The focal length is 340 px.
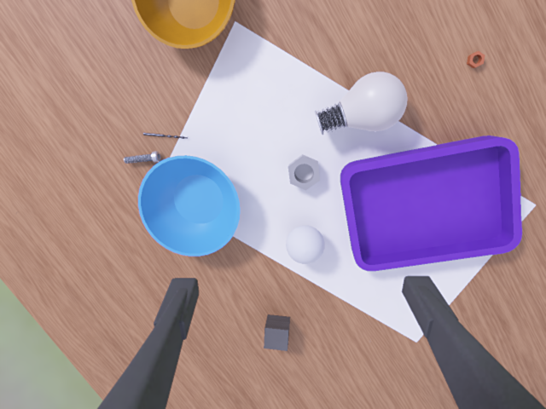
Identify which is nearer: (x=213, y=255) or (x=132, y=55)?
(x=132, y=55)

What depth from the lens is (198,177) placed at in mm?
392

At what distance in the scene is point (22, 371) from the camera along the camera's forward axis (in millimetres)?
510

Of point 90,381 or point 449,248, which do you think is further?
point 90,381

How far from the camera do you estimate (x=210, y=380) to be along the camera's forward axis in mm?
473

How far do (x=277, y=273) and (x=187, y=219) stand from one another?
0.13 m

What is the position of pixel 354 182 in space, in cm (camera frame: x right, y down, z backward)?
(8.9, -2.4, -37.6)

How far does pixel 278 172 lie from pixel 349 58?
137 millimetres

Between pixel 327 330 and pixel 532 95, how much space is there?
33.8 cm

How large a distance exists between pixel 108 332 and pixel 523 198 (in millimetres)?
531

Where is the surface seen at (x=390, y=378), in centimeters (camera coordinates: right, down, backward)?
(15.0, 22.3, -44.2)

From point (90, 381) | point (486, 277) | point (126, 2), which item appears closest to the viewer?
point (126, 2)

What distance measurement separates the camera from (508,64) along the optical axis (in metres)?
0.33

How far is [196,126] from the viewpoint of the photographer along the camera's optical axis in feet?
1.25

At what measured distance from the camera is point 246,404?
0.48 metres

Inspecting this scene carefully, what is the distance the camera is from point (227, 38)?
1.160 ft

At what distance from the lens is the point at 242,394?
47.3cm
